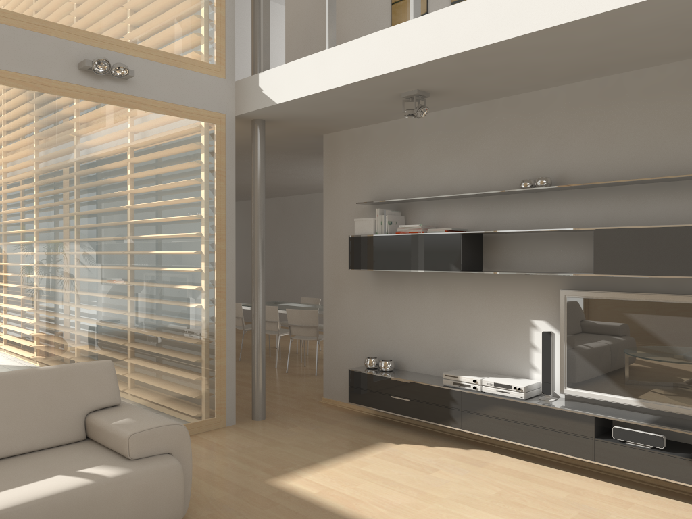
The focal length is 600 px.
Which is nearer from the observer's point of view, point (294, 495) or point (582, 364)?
point (294, 495)

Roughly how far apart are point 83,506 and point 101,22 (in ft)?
11.0

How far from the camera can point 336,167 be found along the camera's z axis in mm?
5922

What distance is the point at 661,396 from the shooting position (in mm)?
3758

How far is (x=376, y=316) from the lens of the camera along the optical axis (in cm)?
556

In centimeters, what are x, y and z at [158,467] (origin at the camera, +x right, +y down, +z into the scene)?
(-96, 106, 307)

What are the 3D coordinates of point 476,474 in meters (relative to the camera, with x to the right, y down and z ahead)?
(0.88, 1.46, 4.06)

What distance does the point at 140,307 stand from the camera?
4619 millimetres

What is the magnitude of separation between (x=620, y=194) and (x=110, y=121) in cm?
366

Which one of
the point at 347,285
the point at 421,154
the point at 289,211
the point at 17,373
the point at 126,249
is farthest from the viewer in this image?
the point at 289,211

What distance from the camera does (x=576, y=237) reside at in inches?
166

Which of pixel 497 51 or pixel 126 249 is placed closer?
pixel 497 51

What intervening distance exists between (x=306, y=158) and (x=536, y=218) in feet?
12.4

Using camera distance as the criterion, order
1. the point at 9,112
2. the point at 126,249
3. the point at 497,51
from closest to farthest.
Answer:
the point at 497,51 < the point at 9,112 < the point at 126,249

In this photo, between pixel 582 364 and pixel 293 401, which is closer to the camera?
pixel 582 364

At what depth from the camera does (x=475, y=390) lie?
4514mm

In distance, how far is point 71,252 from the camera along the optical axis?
13.9 ft

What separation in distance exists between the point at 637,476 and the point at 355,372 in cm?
234

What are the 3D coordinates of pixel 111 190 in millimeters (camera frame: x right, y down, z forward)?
(-1744, -515, 4452)

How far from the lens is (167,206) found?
478 cm

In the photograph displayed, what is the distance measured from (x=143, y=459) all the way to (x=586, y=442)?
2723 mm

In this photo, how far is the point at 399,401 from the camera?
4984mm

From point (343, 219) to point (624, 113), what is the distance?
8.88ft
